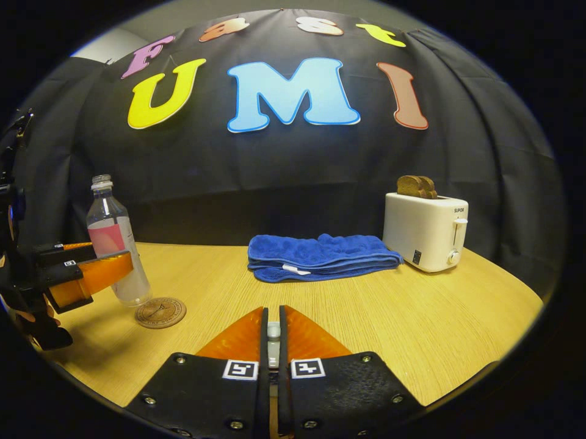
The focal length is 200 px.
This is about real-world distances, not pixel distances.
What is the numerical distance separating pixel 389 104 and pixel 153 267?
90.0cm

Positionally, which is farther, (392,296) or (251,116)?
(251,116)

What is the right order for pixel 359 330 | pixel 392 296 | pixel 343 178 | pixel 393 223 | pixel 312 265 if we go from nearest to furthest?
pixel 359 330, pixel 392 296, pixel 312 265, pixel 393 223, pixel 343 178

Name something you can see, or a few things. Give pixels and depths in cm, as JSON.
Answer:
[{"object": "folded blue towel", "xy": [320, 256], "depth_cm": 40.6}, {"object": "light wooden table", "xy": [368, 317], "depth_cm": 22.3}, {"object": "coaster", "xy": [160, 312], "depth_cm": 21.2}, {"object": "white toaster", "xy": [425, 231], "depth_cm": 32.5}]

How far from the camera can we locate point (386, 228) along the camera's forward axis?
1.650 feet

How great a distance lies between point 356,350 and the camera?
0.533ft

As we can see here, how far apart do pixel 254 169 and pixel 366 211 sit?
356mm

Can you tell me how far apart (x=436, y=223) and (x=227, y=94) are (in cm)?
68.7

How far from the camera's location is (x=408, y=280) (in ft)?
1.021

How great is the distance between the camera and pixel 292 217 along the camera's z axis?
559 mm

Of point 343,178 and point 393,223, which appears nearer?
point 393,223

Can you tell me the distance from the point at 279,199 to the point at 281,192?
0.022 metres

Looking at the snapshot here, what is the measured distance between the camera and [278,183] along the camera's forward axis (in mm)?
538

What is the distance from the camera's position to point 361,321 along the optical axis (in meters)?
0.216

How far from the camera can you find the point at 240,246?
0.573 m

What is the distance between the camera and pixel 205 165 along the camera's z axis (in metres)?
0.525

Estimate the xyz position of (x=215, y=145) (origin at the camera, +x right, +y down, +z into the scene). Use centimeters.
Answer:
(-22.5, -25.6, 51.3)

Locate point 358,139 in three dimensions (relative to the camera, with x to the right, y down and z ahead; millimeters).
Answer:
(199, -266, 513)
